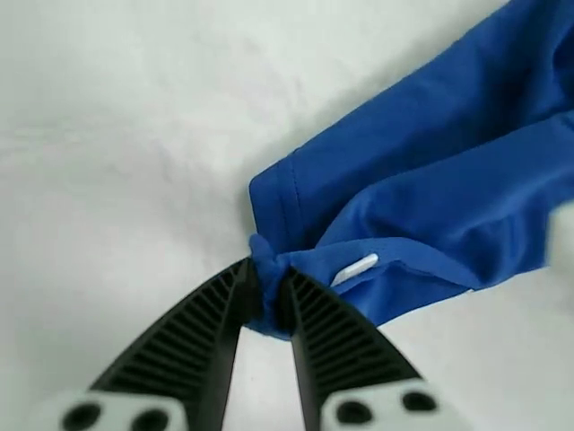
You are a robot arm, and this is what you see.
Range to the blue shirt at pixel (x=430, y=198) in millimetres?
155 mm.
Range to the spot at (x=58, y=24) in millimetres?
172 mm.
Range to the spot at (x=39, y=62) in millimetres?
176 mm.
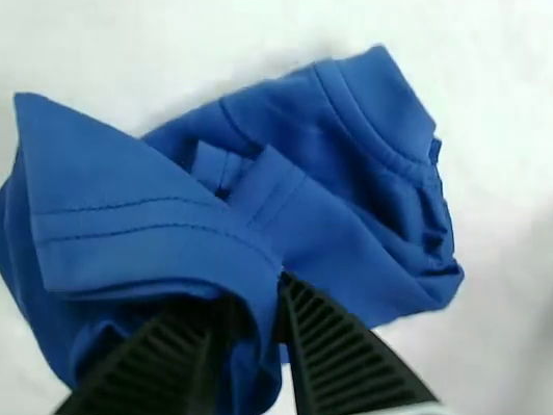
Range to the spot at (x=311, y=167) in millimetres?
181 mm.
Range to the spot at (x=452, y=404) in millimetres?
230 mm.
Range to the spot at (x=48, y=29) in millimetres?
194 mm.
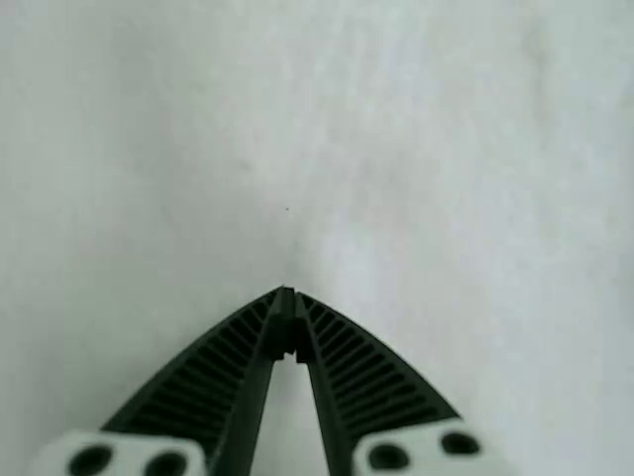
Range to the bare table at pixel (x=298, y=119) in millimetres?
149 mm.
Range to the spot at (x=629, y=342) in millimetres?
126 mm.
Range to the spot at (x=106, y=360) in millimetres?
157 mm.
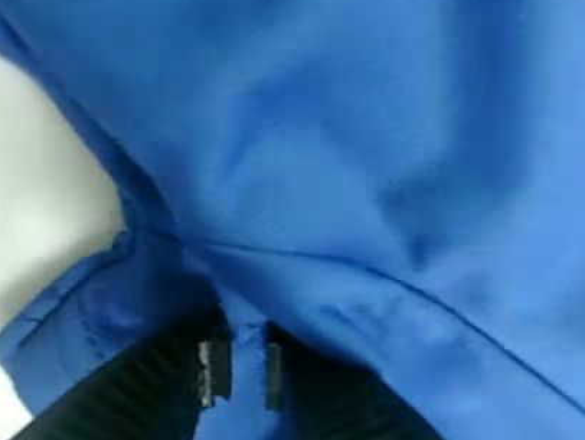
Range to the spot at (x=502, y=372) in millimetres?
115 mm.
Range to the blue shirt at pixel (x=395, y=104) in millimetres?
100 mm.
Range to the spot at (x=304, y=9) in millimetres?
92 mm.
